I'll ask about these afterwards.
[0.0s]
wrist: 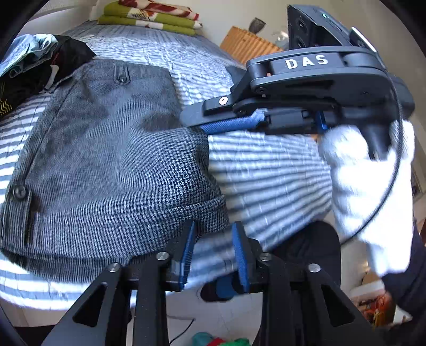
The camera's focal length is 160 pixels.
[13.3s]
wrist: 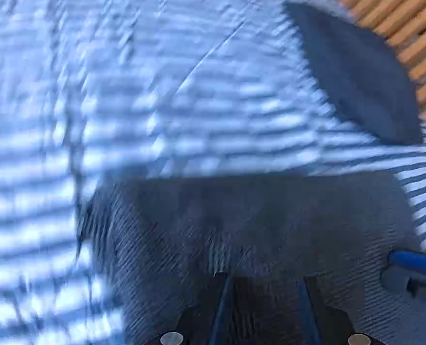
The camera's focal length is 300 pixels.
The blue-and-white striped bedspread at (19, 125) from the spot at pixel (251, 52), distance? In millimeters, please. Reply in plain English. Estimated: 279 millimeters.
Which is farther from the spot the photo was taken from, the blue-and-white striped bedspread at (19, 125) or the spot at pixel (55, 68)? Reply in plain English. The spot at pixel (55, 68) is the more distant one.
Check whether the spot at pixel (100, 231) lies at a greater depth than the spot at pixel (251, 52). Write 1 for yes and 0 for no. 0
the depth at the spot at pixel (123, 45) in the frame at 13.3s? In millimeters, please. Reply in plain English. I'd say 277 millimeters.
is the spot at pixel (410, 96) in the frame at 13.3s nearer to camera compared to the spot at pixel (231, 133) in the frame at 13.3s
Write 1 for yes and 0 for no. 0
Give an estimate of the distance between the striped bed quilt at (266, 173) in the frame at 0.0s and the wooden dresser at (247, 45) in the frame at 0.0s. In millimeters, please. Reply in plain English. Somewhere around 1246 millimeters.
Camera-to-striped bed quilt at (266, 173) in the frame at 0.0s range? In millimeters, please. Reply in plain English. Looks like 315 millimeters.
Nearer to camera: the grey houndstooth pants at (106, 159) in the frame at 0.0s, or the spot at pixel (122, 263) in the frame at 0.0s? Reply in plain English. The nearer one is the spot at pixel (122, 263) in the frame at 0.0s.
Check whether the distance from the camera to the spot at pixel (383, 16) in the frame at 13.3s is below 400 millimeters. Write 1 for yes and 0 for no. 0
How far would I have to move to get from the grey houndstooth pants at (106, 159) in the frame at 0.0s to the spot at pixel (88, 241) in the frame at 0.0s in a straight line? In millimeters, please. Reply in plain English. Around 104 millimeters.
